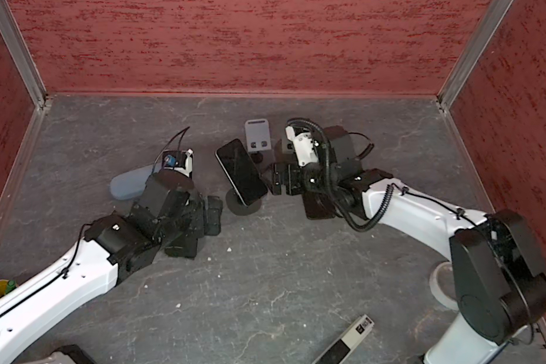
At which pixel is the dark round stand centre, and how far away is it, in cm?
(236, 204), 98.0 cm
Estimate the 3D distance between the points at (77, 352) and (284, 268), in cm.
43.7
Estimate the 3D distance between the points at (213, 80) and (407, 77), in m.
0.555
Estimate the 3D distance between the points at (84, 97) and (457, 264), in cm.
103.6
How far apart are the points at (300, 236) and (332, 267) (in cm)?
9.3
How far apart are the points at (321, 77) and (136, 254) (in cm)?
82.3
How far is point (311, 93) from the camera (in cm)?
127.3
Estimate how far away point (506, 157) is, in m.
1.011
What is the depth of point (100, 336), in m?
0.830
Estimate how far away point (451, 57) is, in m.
1.164
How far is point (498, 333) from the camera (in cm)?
47.5
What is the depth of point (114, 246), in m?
0.555
